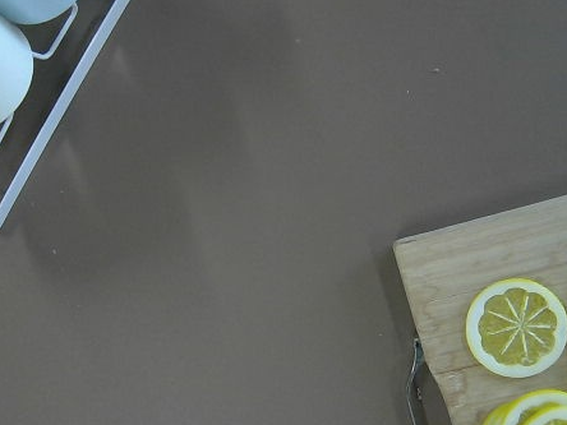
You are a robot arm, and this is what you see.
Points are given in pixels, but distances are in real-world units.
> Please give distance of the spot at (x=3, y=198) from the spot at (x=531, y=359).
35.8 cm.
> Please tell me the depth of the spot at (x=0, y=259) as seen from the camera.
41.8 cm.
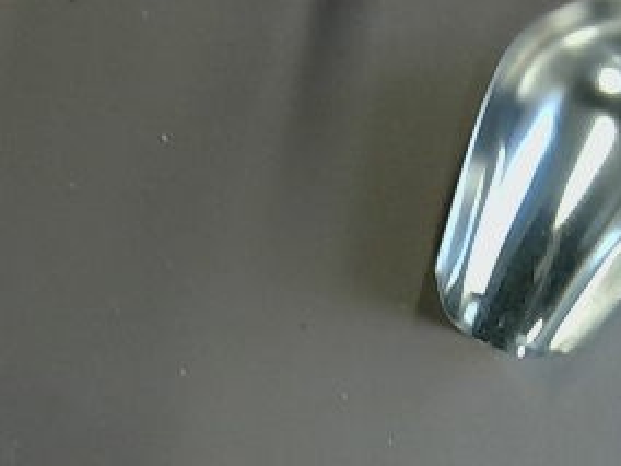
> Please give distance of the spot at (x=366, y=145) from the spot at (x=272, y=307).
7.9 cm.
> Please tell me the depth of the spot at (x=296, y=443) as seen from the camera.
40.2 cm.
